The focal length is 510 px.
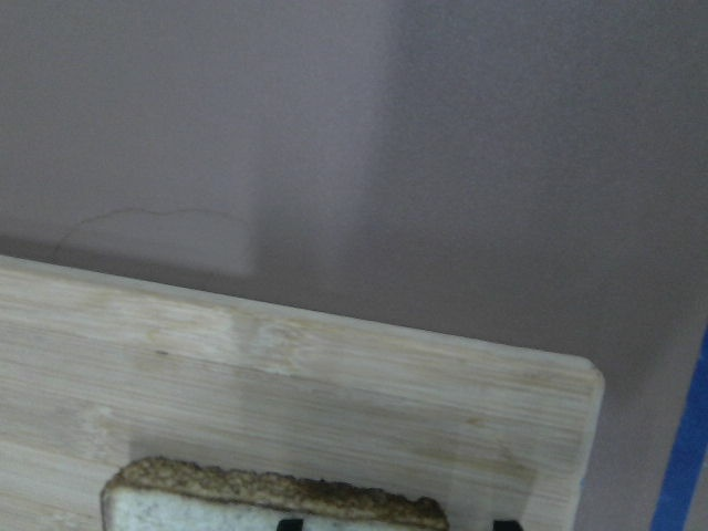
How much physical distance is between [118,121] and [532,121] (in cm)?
13.9

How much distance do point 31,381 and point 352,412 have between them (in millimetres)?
115

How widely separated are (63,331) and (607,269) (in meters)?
0.181

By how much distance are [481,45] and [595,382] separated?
0.106 metres

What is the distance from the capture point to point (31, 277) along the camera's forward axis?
175mm

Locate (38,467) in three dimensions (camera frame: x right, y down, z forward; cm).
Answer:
(-11.6, 7.4, 18.5)

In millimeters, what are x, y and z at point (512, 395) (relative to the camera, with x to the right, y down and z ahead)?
(47, 39, 153)

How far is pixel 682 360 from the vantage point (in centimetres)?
16.0

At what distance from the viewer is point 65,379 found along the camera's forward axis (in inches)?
7.00

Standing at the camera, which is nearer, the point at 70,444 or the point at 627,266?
the point at 627,266

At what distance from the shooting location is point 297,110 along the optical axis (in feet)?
0.551

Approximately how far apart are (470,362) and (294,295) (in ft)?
0.208

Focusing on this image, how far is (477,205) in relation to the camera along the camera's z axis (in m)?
0.163

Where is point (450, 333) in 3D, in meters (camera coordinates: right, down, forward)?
(0.032, 0.023, 0.171)

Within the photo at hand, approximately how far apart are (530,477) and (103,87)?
0.191 m

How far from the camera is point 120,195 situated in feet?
0.600

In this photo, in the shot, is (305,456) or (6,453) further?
(6,453)

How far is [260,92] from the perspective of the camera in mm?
169

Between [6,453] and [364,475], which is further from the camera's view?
[6,453]

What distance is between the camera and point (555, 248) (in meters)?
0.161

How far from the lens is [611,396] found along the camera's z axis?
6.50 inches
